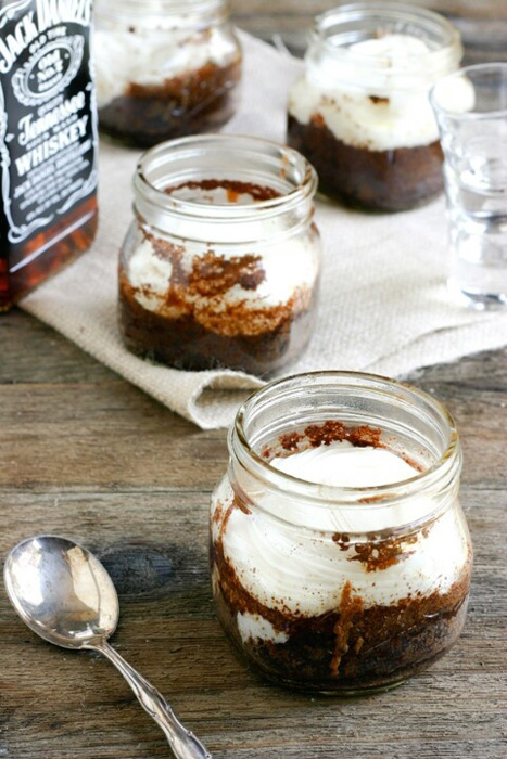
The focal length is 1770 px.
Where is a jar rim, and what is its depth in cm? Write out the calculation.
Position in the image: (336, 491)
Opposite edges: (229, 437), (459, 459)
Span in the image = √((459 - 229)² + (459 - 437)²) = 231 px
Actual span ≈ 7.3 cm
Distance = focal length · actual span / span in the image = 1770 · 7.3 / 231 = 55.9 cm
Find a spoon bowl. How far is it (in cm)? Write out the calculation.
Position in the image: (61, 591)
Opposite edges: (14, 548), (109, 635)
Span in the image = √((109 - 14)² + (635 - 548)²) = 129 px
Actual span ≈ 4.5 cm
Distance = focal length · actual span / span in the image = 1770 · 4.5 / 129 = 61.7 cm
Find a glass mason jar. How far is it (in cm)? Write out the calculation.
Position in the image: (341, 532)
Opposite edges: (341, 372), (341, 693)
Span in the image = 693 - 372 = 321 px
Actual span ≈ 10.4 cm
Distance = focal length · actual span / span in the image = 1770 · 10.4 / 321 = 57.3 cm
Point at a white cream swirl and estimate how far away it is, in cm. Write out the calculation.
Position in the image: (320, 556)
Opposite edges: (214, 537), (466, 541)
Span in the image = √((466 - 214)² + (541 - 537)²) = 252 px
Actual span ≈ 8.1 cm
Distance = focal length · actual span / span in the image = 1770 · 8.1 / 252 = 56.9 cm
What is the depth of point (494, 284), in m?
0.836
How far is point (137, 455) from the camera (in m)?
0.713
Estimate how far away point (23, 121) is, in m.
0.763
